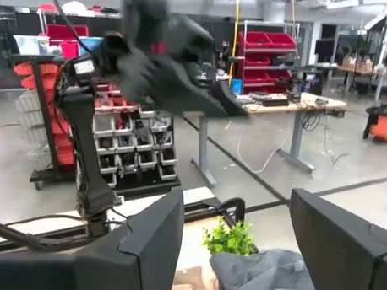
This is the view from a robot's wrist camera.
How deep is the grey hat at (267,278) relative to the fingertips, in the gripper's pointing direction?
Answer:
about 24.3cm
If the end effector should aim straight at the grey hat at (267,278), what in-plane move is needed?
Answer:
right 8.4cm, down 29.1cm
